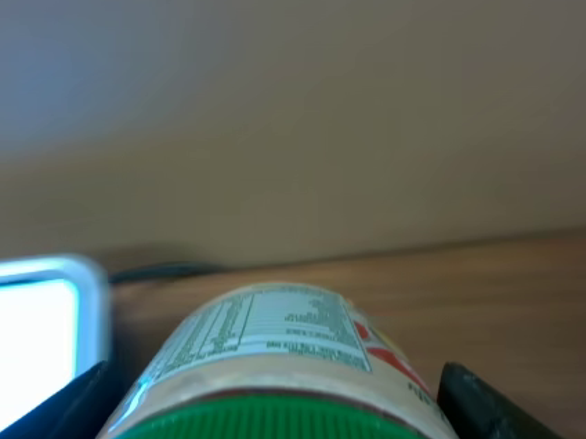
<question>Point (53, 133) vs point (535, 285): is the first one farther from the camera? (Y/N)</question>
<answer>N</answer>
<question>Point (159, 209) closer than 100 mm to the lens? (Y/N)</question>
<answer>N</answer>
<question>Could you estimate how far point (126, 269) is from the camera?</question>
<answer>roughly 293 mm</answer>
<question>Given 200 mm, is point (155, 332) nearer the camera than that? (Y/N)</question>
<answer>N</answer>
